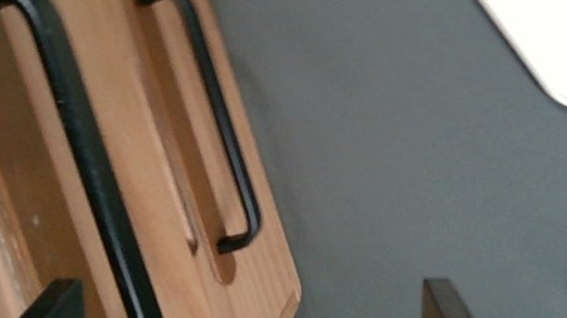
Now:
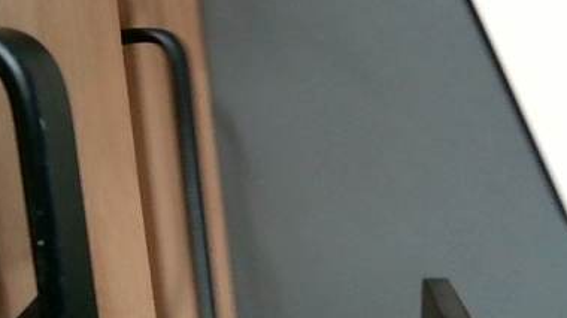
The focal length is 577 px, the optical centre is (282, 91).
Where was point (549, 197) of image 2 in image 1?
[523, 73]
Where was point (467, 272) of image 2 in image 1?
[468, 152]
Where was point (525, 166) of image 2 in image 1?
[498, 51]
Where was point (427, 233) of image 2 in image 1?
[428, 126]
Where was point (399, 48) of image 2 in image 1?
out of view
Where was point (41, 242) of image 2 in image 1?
moved
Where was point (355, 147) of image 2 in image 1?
[353, 66]
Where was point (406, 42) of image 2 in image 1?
out of view
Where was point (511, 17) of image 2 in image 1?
out of view
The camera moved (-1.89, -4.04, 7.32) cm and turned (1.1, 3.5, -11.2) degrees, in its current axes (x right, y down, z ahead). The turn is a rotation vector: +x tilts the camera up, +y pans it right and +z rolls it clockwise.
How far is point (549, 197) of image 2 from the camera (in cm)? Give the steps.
Same point in image 1: (523, 73)
Lens distortion: small
With the camera's turn undone = (523, 73) rotated by (-1.1, -3.5, 11.2) degrees = (481, 127)
Parallax in y = 127 - 197 = -70 px
Pixels from centre = 127 - 91 = 36 px
Depth = (focal length * move down - pixels from centre * move ahead) / parallax = (577 * (-4.04) - 36 * 7.32) / (-70) = (-2331.08 - 263.52) / (-70) = -2594.6 / (-70) = 37.1 cm
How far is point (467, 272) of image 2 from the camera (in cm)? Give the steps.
Same point in image 1: (468, 152)
Lens distortion: small
With the camera's turn undone = (468, 152) rotated by (-1.1, -3.5, 11.2) degrees = (414, 193)
Parallax in y = 193 - 272 = -79 px
Pixels from centre = 193 - 91 = 102 px
Depth = (focal length * move down - pixels from centre * move ahead) / parallax = (577 * (-4.04) - 102 * 7.32) / (-79) = (-2331.08 - 746.64) / (-79) = -3077.72 / (-79) = 39.0 cm
